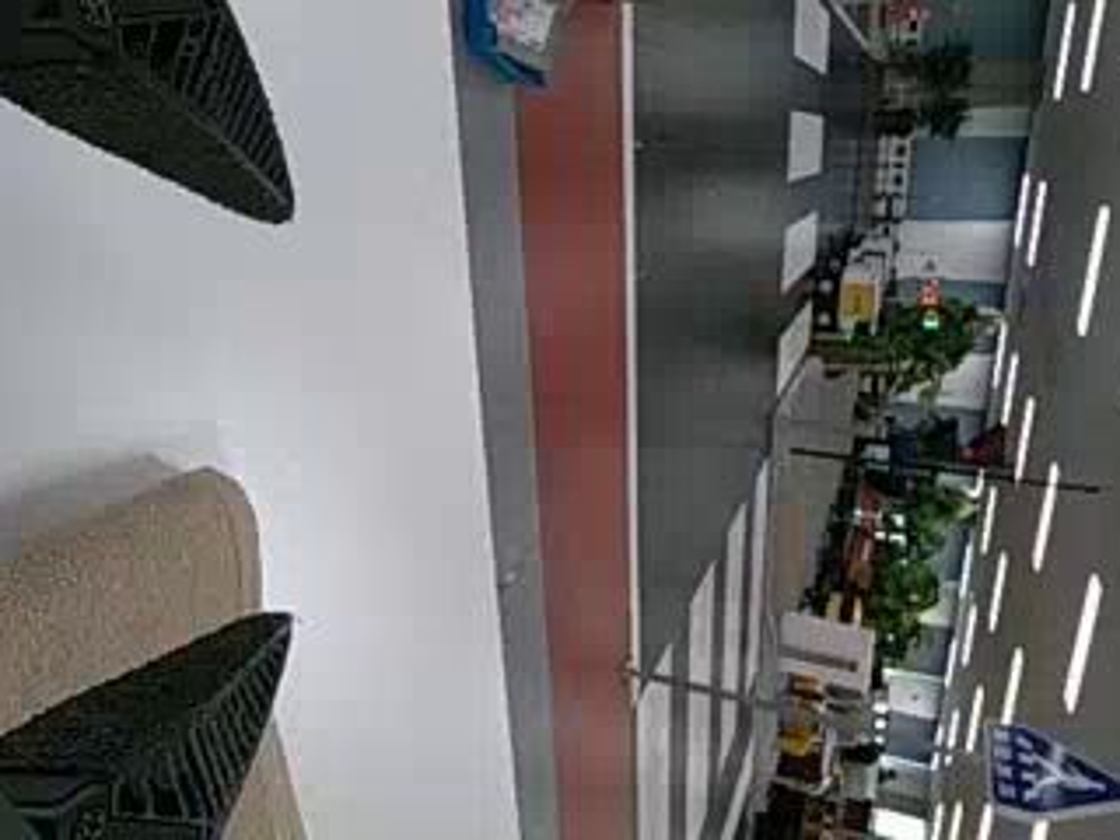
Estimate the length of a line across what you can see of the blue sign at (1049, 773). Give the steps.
Physical span ≈ 42.8 cm
Endpoints: (988, 773), (1104, 773)
Span in the image = 1104 - 988 = 116 px
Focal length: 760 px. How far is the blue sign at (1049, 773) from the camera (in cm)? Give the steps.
Distance from the camera = focal length · physical span / span in the image = 760 · 42.8 / 116 = 280.4 cm
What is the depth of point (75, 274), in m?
0.27
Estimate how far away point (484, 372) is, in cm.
211.1
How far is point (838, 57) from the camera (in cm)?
841.0
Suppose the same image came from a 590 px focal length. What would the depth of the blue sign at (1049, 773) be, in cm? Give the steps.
Distance from the camera = focal length · physical span / span in the image = 590 · 42.8 / 116 = 217.7 cm
